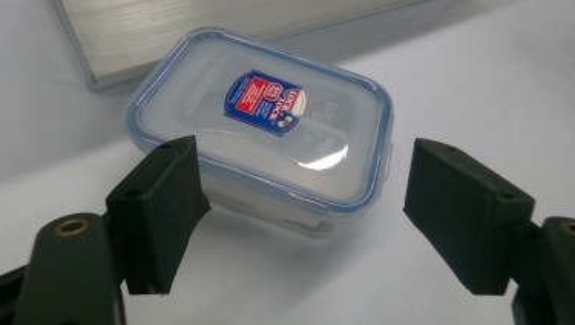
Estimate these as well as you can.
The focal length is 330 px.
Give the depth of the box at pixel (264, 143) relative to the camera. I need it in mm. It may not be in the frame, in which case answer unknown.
158 mm
